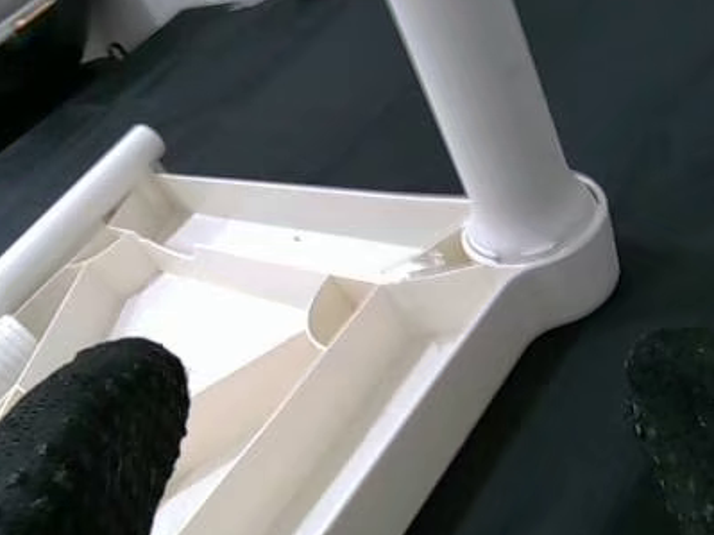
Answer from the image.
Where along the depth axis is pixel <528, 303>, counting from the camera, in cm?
23.7 cm
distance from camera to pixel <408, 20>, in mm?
201 mm
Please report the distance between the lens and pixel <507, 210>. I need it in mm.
231 mm
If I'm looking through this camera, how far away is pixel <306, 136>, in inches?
18.5 in
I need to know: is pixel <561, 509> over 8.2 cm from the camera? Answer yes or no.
Yes
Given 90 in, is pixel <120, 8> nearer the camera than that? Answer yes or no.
Yes
